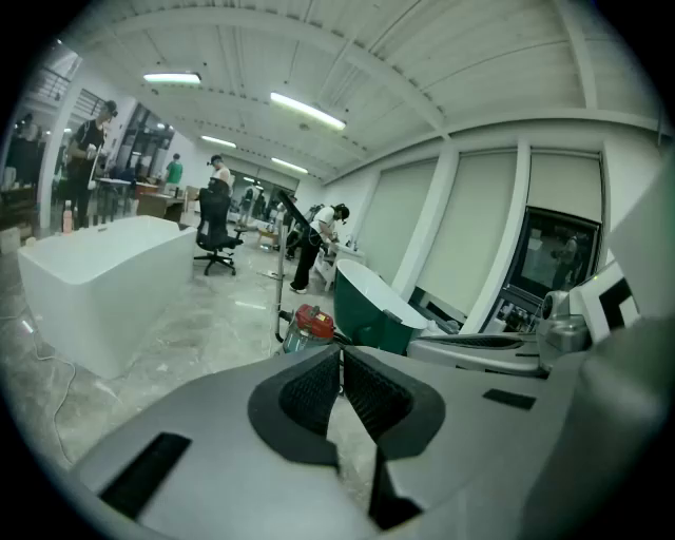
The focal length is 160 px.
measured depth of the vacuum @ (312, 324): 97 cm
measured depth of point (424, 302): 213 cm
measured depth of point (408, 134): 204 cm
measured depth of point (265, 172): 459 cm
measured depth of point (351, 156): 359 cm
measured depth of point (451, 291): 150 cm
